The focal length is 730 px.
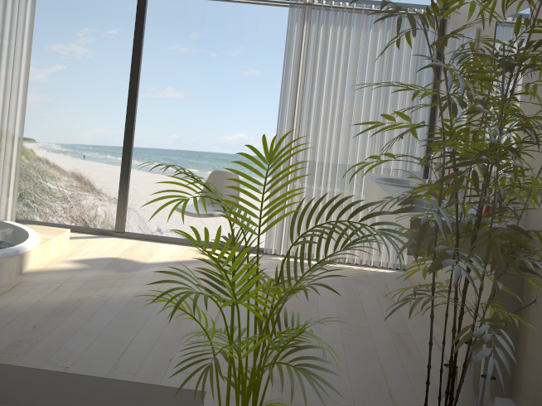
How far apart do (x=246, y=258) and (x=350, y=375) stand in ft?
4.35

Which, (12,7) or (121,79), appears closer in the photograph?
(12,7)

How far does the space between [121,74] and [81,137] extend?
5.34ft

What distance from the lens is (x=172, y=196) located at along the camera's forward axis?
8.44 feet

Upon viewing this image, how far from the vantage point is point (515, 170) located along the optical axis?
2.29 m

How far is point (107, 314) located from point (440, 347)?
183 centimetres

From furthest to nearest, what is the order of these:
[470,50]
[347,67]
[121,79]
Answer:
1. [121,79]
2. [347,67]
3. [470,50]

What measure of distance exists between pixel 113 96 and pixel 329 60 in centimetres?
1079

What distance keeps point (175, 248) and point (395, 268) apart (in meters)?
1.79

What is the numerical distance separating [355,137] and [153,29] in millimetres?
10975

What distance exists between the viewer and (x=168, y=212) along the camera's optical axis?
54.0 feet

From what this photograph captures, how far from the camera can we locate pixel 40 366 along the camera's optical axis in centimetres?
322

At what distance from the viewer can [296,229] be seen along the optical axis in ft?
19.8

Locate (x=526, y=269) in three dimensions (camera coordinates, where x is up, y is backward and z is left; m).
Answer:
(-0.20, -2.30, -0.77)

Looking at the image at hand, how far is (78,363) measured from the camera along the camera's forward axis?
10.9 ft

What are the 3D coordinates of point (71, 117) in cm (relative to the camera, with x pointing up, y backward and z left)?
(184, -1561, 431)

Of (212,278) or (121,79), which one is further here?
(121,79)

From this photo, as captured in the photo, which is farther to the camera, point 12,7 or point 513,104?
point 12,7

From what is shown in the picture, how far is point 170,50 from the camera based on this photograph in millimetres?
15936

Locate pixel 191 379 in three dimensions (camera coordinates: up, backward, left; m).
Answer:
(-0.76, -3.29, 0.35)

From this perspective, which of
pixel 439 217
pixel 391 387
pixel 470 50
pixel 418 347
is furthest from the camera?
pixel 418 347

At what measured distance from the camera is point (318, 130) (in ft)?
19.2

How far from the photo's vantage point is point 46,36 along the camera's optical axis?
1509 cm
